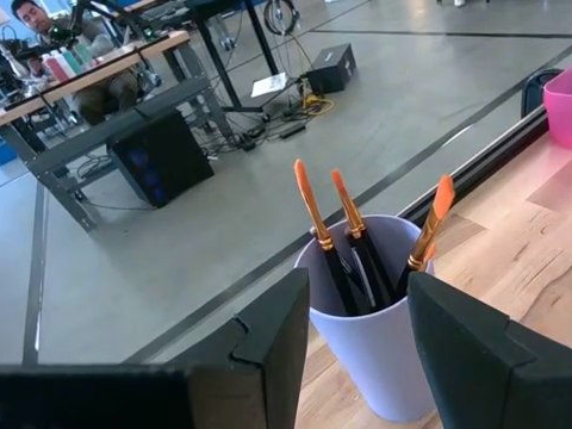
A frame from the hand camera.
| the lilac cup seen at <374, 334> distance from viewpoint | 7.6 inches |
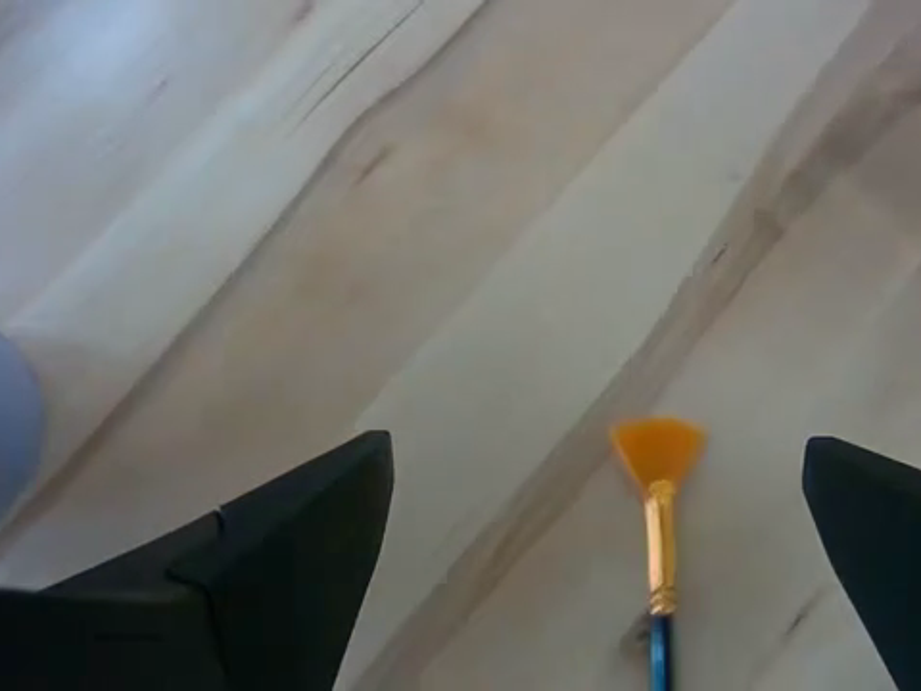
| the orange-bristled brush seen at <657, 503> distance from viewpoint | 6.3 inches |
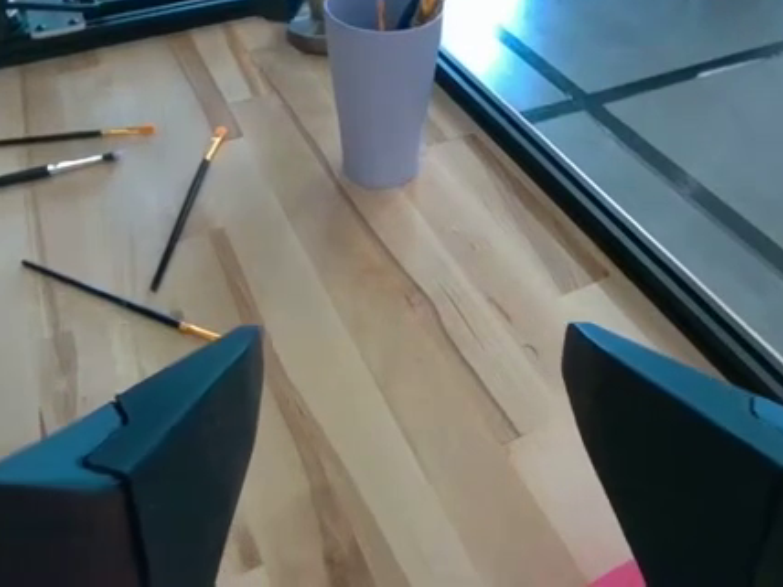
| the lilac plastic cup distance from viewpoint | 14.9 inches |
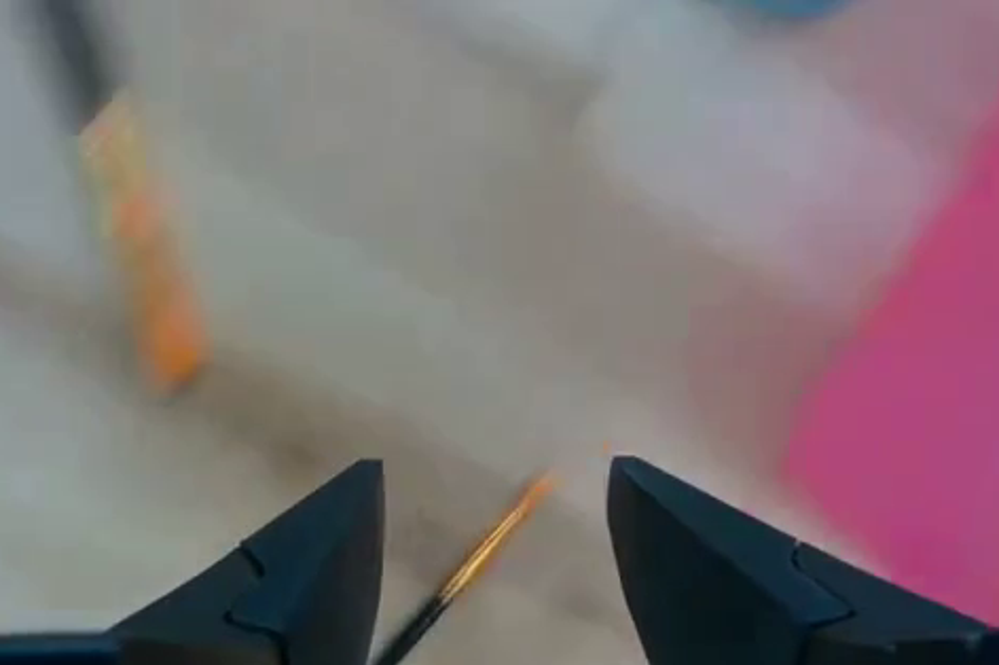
| the pink tray seen at <991, 363> distance from viewpoint | 6.9 inches |
